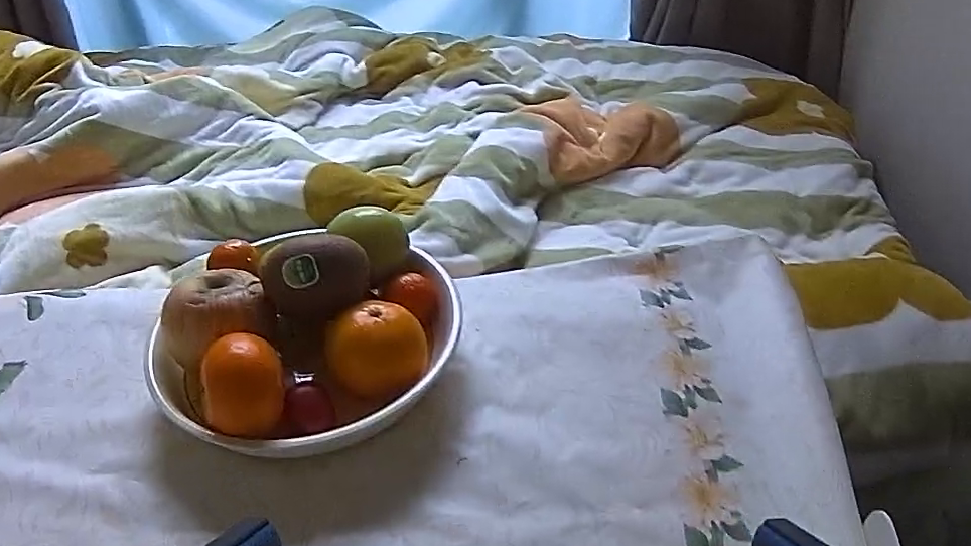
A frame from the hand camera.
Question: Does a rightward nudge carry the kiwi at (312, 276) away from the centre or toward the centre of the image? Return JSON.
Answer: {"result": "toward the centre"}

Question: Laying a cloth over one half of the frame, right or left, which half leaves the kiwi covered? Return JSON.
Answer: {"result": "left"}

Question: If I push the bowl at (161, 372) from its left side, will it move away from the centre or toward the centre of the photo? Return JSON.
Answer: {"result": "toward the centre"}

